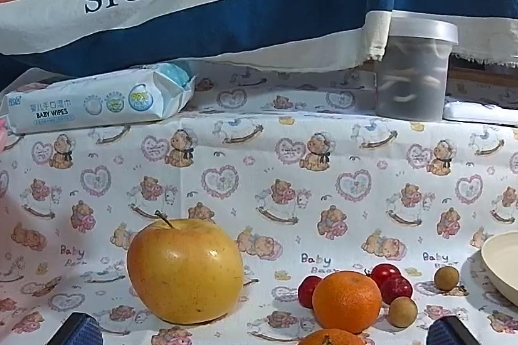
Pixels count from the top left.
> Dragging the baby wipes pack to the right in the image: toward the centre or away from the centre?
toward the centre
> Suppose the image is mirrored top-to-bottom; is the mandarin at (345,300) then positioned lower in it than the baby wipes pack?
no
> Counting items across the picture from one side, which side, right or left, should you count from for the mandarin at (345,300) to be counted after the baby wipes pack?
left
> If a spotlight crossed the photo starting at the right edge, would it light the mandarin at (345,300) before or after lighting the centre?
before
